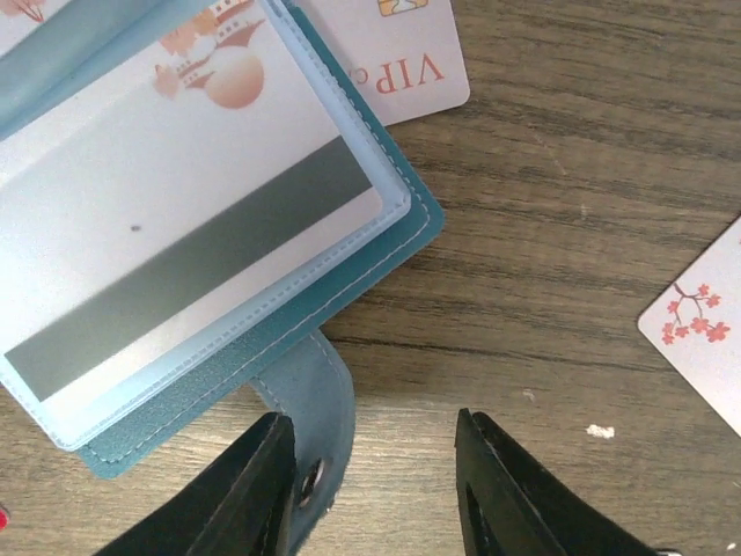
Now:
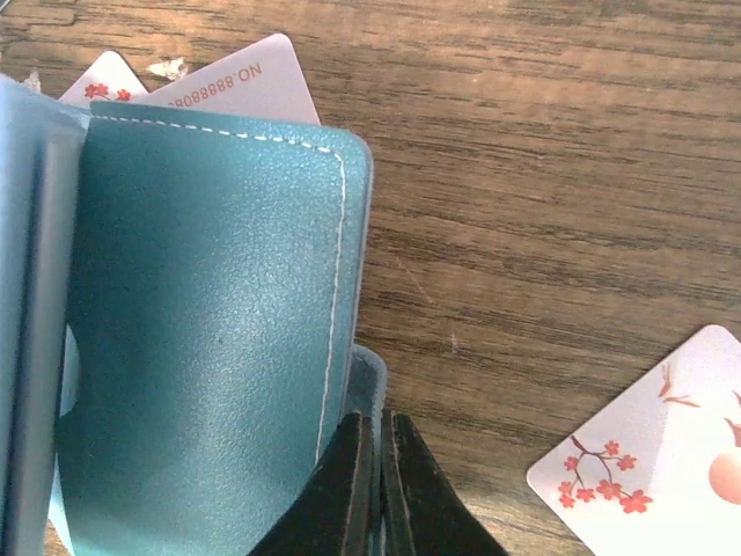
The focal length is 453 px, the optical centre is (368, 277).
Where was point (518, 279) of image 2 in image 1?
[637, 150]
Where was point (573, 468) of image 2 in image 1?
[674, 310]
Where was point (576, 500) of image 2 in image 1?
[674, 337]
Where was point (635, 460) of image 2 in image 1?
[719, 298]
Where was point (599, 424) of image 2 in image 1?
[694, 271]
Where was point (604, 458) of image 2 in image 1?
[698, 299]
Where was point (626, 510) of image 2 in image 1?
[711, 339]
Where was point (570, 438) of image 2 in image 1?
[672, 286]
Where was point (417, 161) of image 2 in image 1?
[555, 39]
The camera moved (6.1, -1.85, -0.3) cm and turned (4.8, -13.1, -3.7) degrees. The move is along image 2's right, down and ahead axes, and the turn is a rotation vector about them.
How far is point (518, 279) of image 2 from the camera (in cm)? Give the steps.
Match in image 1: (637, 150)
Lens distortion: small
Corrected for the turn = (637, 150) rotated by (-4.8, 13.1, 3.7) degrees = (803, 194)
Shift in x = 803 - 518 = 285 px
Pixels from centre = 803 - 368 = 435 px
Depth = (focal length * move right - pixels from centre * move ahead) / shift = (453 * 6.1 - 435 * (-0.3)) / 285 = (2763.3 - (-130.5)) / 285 = 2893.8 / 285 = 10.2 cm
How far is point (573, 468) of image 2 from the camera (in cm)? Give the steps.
Match in image 1: (674, 310)
Lens distortion: small
Corrected for the turn = (674, 310) rotated by (-4.8, 13.1, 3.7) degrees = (857, 388)
Shift in x = 857 - 573 = 284 px
Pixels from centre = 857 - 368 = 489 px
Depth = (focal length * move right - pixels from centre * move ahead) / shift = (453 * 6.1 - 489 * (-0.3)) / 284 = (2763.3 - (-146.7)) / 284 = 2910 / 284 = 10.2 cm
